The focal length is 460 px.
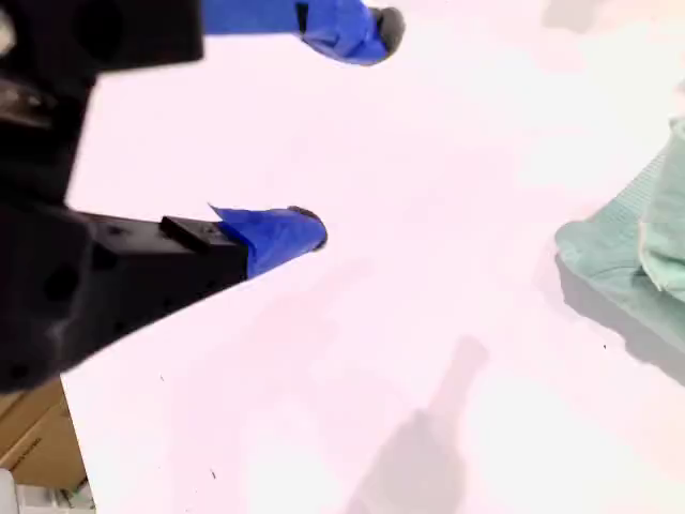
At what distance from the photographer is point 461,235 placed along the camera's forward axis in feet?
0.657

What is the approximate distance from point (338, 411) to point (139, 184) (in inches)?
12.80

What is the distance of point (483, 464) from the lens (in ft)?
0.558

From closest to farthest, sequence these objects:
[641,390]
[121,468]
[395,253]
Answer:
1. [641,390]
2. [395,253]
3. [121,468]

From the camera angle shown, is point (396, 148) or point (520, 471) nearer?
point (520, 471)

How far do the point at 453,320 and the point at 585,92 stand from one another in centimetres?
11.2

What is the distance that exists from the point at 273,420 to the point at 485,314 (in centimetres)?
13.1

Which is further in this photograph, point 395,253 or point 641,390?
point 395,253

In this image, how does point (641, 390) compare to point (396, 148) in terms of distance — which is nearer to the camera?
point (641, 390)

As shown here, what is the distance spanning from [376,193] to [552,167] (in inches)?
3.47

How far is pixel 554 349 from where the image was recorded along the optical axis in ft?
0.541

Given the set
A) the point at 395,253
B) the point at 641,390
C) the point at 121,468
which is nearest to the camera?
the point at 641,390

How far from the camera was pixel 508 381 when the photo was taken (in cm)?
17.2

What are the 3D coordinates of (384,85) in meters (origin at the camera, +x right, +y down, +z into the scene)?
(0.010, -0.099, 0.255)

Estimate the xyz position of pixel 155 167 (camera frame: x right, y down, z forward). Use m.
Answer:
(-0.188, -0.079, 0.418)

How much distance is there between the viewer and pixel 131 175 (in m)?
0.449

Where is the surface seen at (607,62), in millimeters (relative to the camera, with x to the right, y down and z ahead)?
(92, -78, 180)

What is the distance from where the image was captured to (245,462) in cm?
24.6

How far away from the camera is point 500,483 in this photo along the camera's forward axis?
16.5 centimetres

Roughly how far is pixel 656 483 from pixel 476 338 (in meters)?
0.071

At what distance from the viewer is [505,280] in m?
0.183

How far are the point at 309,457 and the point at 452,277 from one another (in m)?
0.115

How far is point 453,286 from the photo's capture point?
0.645 ft
